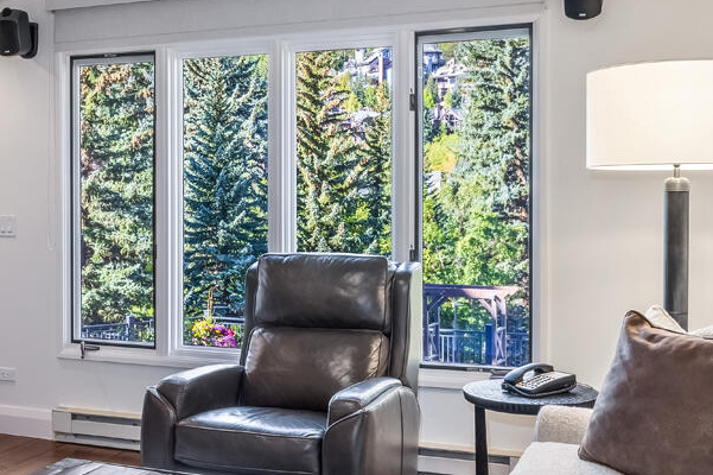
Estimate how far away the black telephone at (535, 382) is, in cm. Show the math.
Opposite edges: (501, 383), (576, 375)
True span across the view ≈ 24.8 cm
Span in pixels = √((576 - 501)² + (383 - 375)²) = 75 px
Focal length ≈ 1040 px
Distance = focal length · true span / span in pixels = 1040 · 24.8 / 75 = 343.9 cm
